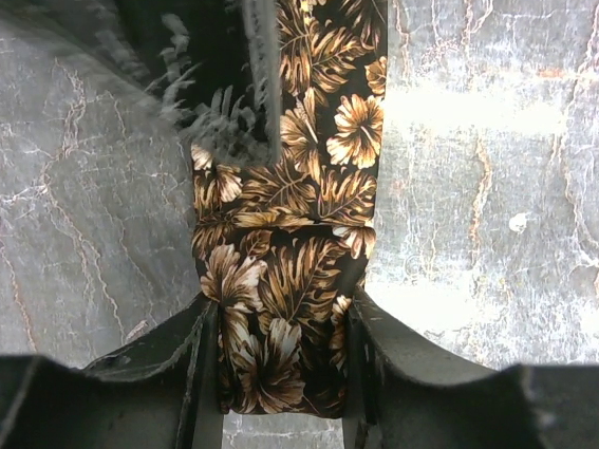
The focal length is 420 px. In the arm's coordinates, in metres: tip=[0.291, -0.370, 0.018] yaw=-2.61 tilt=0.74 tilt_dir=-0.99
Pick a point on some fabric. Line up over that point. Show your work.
Fabric: at (285, 235)
Where the gripper would land: (285, 282)
Gap right in the picture ~ 0.001 m
Gap up in the picture ~ 0.020 m
Picture right, in the arm's axes = (cos(yaw), sin(yaw)) = (cos(-2.61), sin(-2.61)) = (-0.862, -0.507)
Picture up, in the arm's axes = (-sin(yaw), cos(yaw)) = (0.507, -0.862)
Move = gap right * picture right + gap up * picture up = 0.001 * (-0.862, -0.507) + 0.020 * (0.507, -0.862) = (0.009, -0.018) m
Goal = tip + move = (0.291, -0.370) + (0.009, -0.018) = (0.300, -0.388) m
Length of the move = sqrt(0.009**2 + (-0.018)**2) = 0.02012 m
Already lined up (within 0.02 m)? 0.02012 >= 0.02, so no
